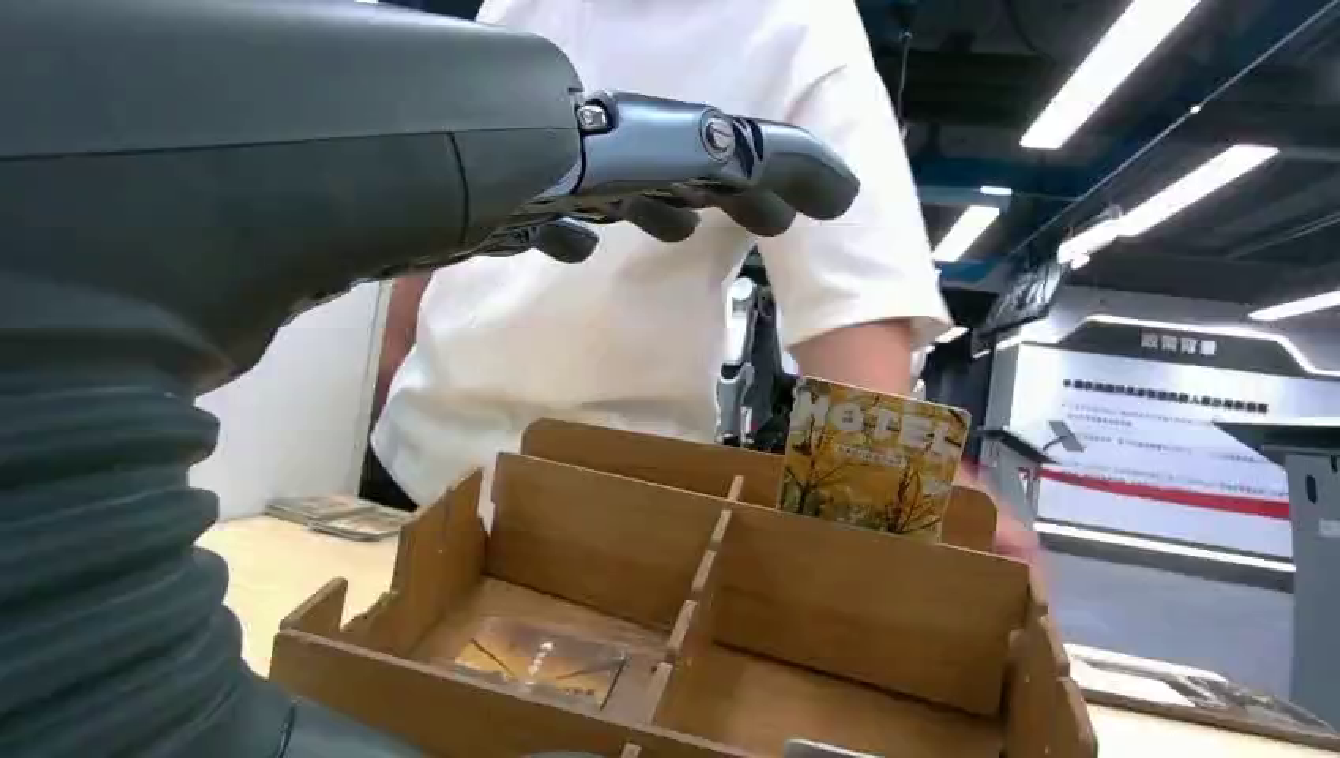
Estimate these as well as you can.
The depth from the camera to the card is 222 mm.
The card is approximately 54 mm in width.
